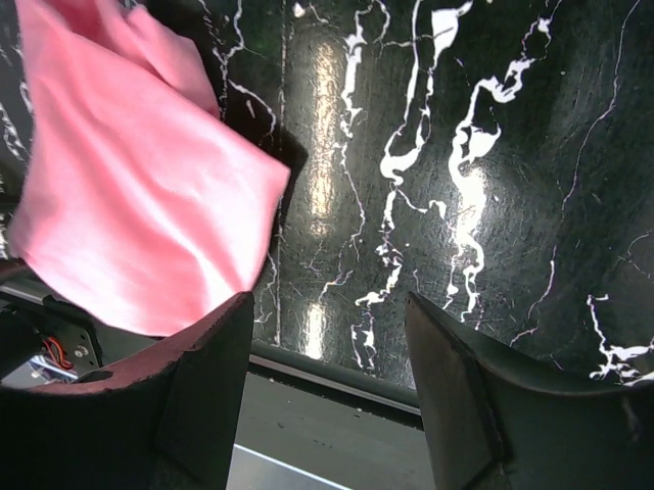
Pixel [171, 71] closer than pixel [516, 372]? Answer yes or no.
no
Need depth of pixel [324, 110] from the camera. Spell it out.
two hundred forty millimetres
For the log: distance between pixel [80, 134] and pixel [516, 372]? Spell it out.
two hundred sixty-three millimetres
For this image, is pixel [561, 227] less than 310 millimetres away from the camera? Answer yes or no.
yes
Depth to pixel [80, 134], please. Spell it out.
two hundred thirty-seven millimetres
In three-dimensional space, how far apart are pixel [424, 160] and pixel [171, 71]? Spell it out.
one hundred fifty-six millimetres
Tell me the distance between pixel [561, 227] and pixel [92, 68]. Spell it out.
two hundred eighty millimetres
